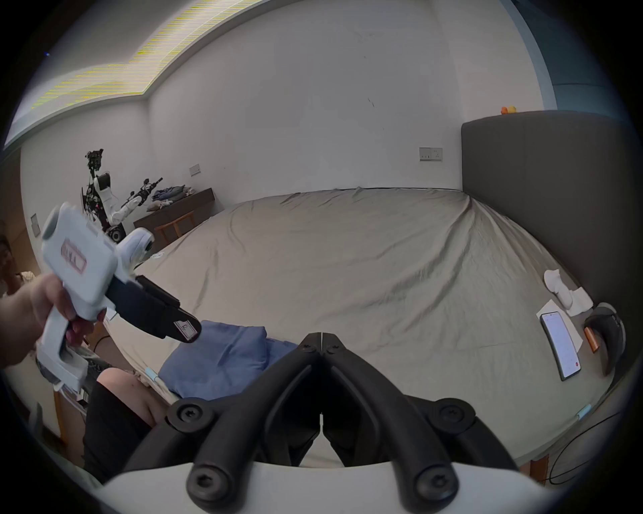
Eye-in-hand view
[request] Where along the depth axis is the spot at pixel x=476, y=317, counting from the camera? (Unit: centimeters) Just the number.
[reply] 27.4
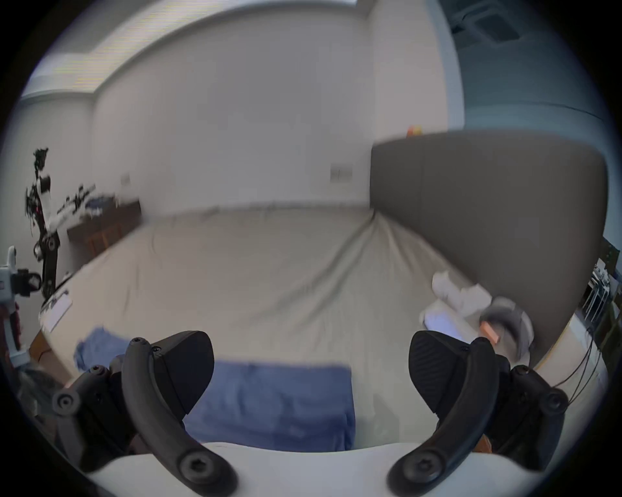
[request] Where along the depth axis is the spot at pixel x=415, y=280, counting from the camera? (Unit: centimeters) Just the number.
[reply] 50.5
